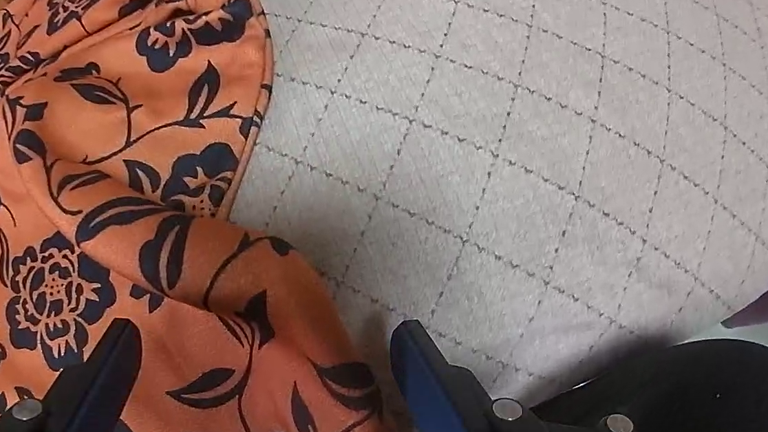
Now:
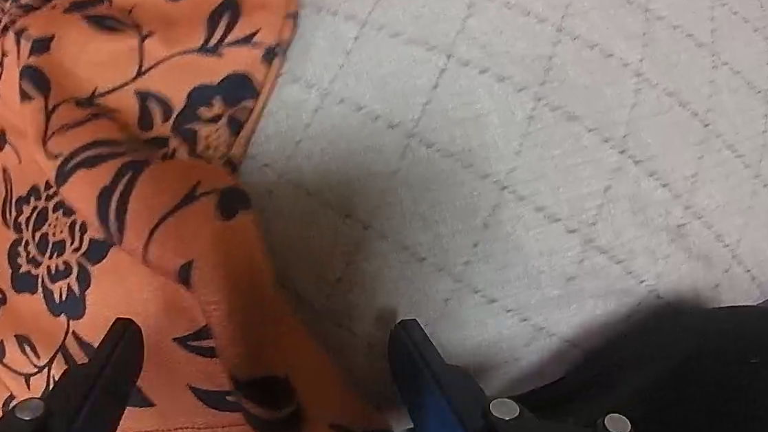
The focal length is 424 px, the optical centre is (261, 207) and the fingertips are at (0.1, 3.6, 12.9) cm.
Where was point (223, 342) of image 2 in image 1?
[216, 392]
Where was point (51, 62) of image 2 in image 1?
[44, 128]
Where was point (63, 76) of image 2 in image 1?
[57, 141]
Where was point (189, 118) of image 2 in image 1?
[175, 188]
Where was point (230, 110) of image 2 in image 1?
[213, 179]
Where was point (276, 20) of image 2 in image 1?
[252, 92]
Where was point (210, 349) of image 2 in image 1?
[202, 400]
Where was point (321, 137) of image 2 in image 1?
[296, 203]
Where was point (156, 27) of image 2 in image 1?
[142, 99]
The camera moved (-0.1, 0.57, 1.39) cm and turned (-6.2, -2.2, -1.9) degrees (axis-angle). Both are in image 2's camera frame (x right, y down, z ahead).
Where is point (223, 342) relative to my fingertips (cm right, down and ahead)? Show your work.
In image 1: (216, 392)
Lens distortion: small
With the camera's turn undone = (216, 392) rotated by (6.2, 2.2, 1.9) degrees = (229, 338)
Shift in x = 229 − 223 = 6 px, too small to triangulate
Depth by eye ≈ 11.6 cm
Right of the camera = (x − centre x) × depth / focal length = (223 − 261) × 11.6 / 424 = -1.0 cm
Down from the camera = (y − centre y) × depth / focal length = (342 − 207) × 11.6 / 424 = 3.7 cm
Offset = (right, down, depth) − fingertips = (-1.0, 3.7, 11.6) − (0.1, 3.6, 12.9) = (-1.1, 0.1, -1.3) cm
Would the fingertips close on that exact spot? yes
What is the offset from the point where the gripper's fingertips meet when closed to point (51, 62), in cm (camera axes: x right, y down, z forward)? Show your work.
In image 1: (44, 128)
Lens distortion: too large to triangulate
Depth by eye ≈ 15.4 cm
Right of the camera ≈ -8.8 cm
Down from the camera ≈ -6.1 cm
Offset = (right, down, depth) − fingertips = (-8.8, -6.1, 15.4) − (0.1, 3.6, 12.9) = (-8.9, -9.7, 2.5) cm
Would the fingertips close on that exact spot? no
